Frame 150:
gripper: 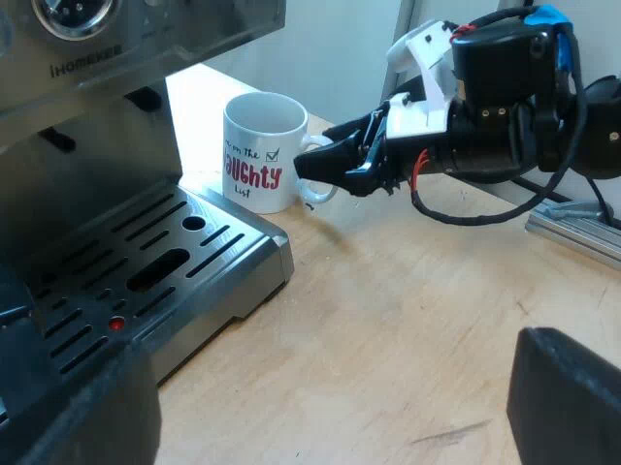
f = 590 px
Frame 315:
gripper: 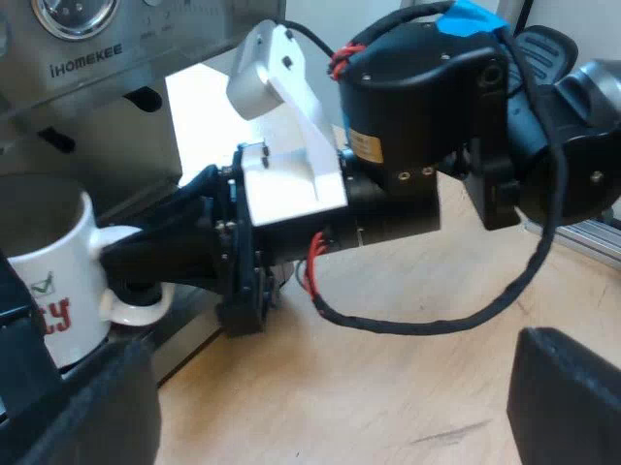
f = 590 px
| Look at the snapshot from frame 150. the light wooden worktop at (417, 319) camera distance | 51.0 centimeters. |
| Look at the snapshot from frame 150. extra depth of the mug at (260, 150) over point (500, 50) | 15.1 centimeters. |
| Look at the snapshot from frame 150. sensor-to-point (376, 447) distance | 41.3 centimeters. |
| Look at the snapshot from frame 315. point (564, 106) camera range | 29.2 centimeters. |
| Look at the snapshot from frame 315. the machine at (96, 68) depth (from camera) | 27.3 centimeters. |
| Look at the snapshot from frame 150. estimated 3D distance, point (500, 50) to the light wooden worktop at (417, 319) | 23.0 centimeters. |
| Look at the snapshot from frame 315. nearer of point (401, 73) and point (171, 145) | Point (401, 73). |
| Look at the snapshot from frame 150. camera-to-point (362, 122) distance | 52.2 centimeters. |
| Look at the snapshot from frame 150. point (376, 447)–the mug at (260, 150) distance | 27.8 centimeters. |
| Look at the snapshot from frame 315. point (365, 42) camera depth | 27.7 centimeters. |
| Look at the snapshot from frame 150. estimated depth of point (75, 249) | 44.4 centimeters. |
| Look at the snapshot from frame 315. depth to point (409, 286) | 54.1 centimeters. |
